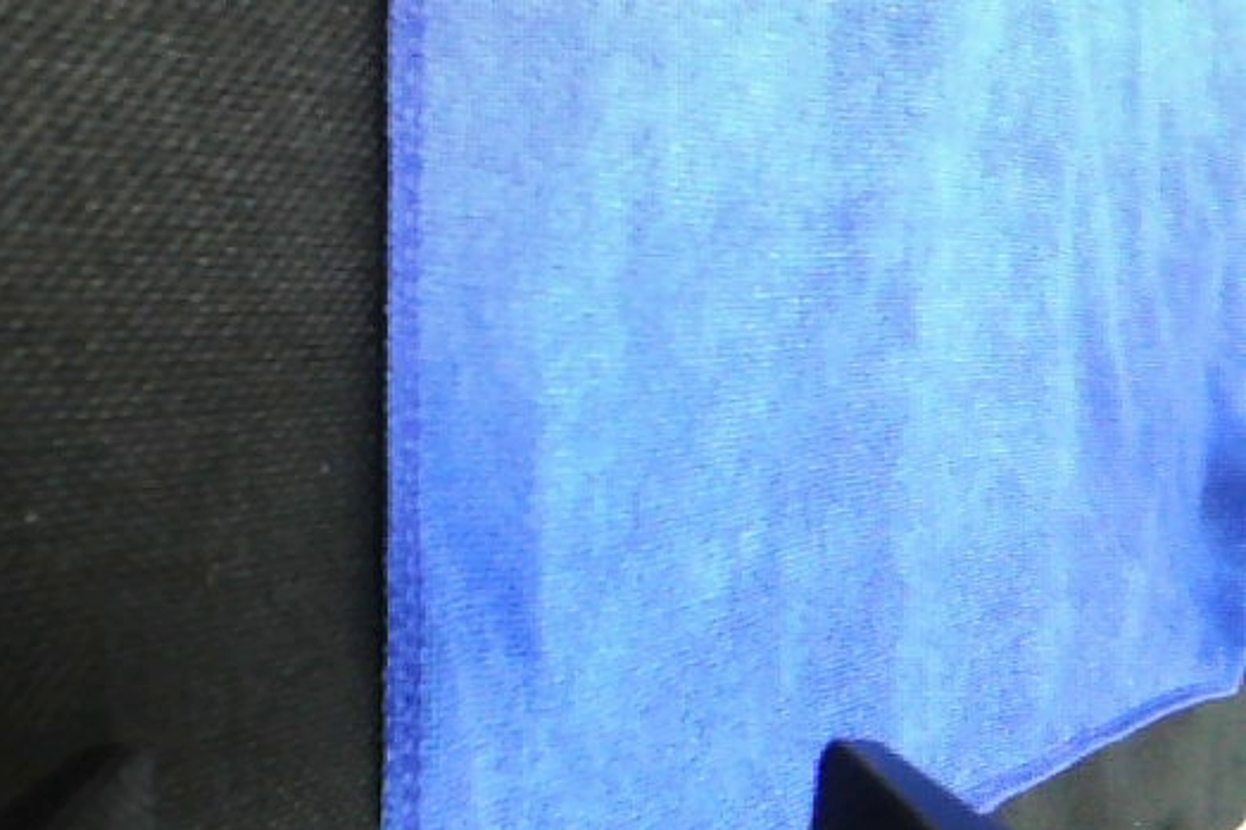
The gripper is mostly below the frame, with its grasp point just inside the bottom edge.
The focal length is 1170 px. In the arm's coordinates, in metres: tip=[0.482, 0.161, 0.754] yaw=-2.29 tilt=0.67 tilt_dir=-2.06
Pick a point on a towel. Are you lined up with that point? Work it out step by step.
Towel: at (821, 322)
Going straight down, the gripper lands at: (310, 723)
Offset right in the image ≈ 0.109 m
Offset up in the image ≈ 0.047 m
Image right, in the arm's axes = (cos(yaw), sin(yaw)) = (cos(-2.29), sin(-2.29)) = (-0.659, -0.752)
Image up, in the arm's axes = (-sin(yaw), cos(yaw)) = (0.752, -0.659)
Move = offset right × image right + offset up × image up = 0.109 × (-0.659, -0.752) + 0.047 × (0.752, -0.659) = (-0.036, -0.113) m
Target = tip + move = (0.482, 0.161) + (-0.036, -0.113) = (0.446, 0.048) m
Distance to move = √((-0.036)² + (-0.113)²) = 0.119 m
Lined up (within 0.02 m)? 0.119 ≥ 0.02, so no
